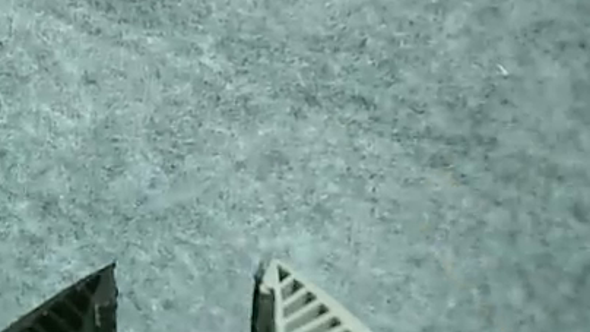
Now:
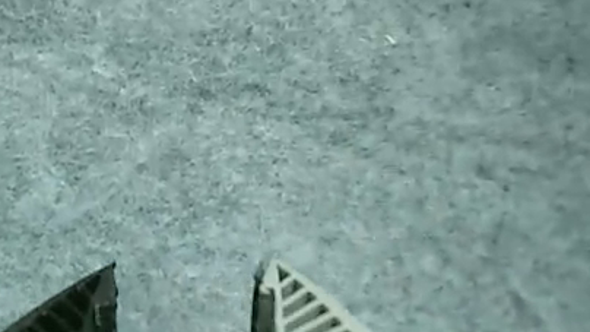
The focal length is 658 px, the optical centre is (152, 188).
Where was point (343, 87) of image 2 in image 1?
[450, 111]
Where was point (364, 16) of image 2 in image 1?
[479, 43]
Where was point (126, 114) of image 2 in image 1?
[229, 110]
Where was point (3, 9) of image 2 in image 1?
out of view
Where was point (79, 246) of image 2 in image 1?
[168, 235]
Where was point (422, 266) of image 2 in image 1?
[508, 298]
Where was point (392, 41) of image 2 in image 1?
[503, 72]
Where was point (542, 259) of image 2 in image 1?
out of view
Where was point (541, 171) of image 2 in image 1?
out of view
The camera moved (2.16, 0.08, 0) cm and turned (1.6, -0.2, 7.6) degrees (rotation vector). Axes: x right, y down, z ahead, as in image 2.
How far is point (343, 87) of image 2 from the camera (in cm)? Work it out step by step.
Match in image 1: (450, 111)
Lens distortion: small
With the camera's turn undone = (450, 111) rotated by (-1.6, 0.2, -7.6) degrees = (440, 91)
Shift in x = 440 − 343 = 97 px
Pixels from centre = 440 − 152 = 288 px
Depth = (focal length × move right − pixels from centre × move ahead) / shift = (658 × 2.16 − 288 × 0) / 97 = (1421.28 − 0) / 97 = 1421.28 / 97 = 14.7 cm
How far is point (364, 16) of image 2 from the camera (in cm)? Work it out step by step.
Match in image 1: (479, 43)
Lens distortion: small
With the camera's turn undone = (479, 43) rotated by (-1.6, 0.2, -7.6) degrees = (459, 20)
Shift in x = 459 − 364 = 95 px
Pixels from centre = 459 − 152 = 307 px
Depth = (focal length × move right − pixels from centre × move ahead) / shift = (658 × 2.16 − 307 × 0) / 95 = (1421.28 − 0) / 95 = 1421.28 / 95 = 15.0 cm
